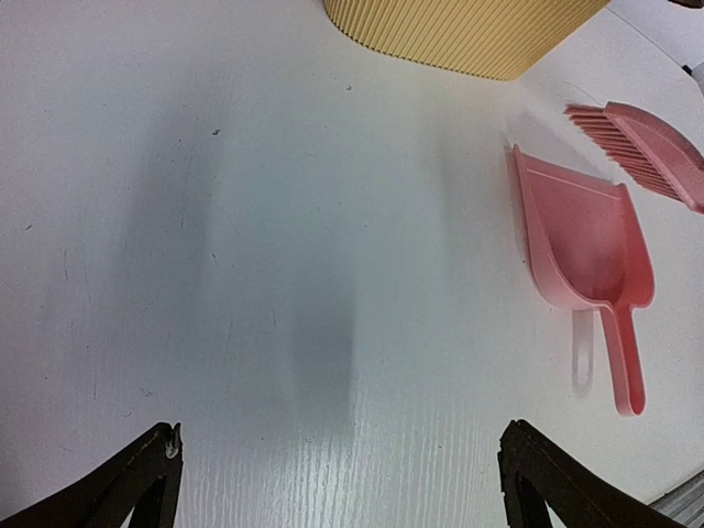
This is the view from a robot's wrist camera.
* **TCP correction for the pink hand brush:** right by 0.199 m, up by 0.075 m
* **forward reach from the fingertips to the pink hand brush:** 0.130 m
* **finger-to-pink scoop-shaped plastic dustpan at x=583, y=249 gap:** 0.263 m
